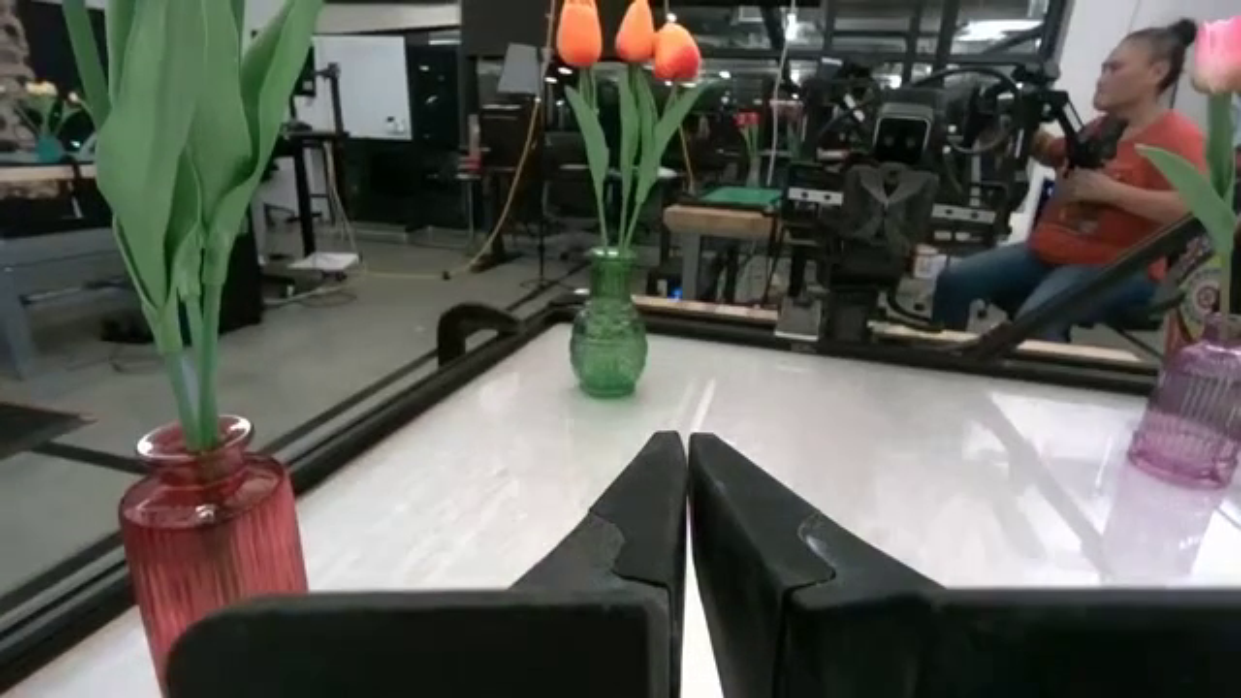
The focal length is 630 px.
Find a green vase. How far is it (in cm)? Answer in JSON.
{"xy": [609, 332], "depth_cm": 57.7}
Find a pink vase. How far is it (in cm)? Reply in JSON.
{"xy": [208, 516], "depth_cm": 21.1}
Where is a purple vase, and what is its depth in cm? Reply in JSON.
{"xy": [1187, 439], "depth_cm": 48.0}
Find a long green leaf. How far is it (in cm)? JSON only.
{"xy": [588, 119], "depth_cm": 48.7}
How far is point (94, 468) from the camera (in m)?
2.03
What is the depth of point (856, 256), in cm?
69.5
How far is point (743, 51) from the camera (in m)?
4.54
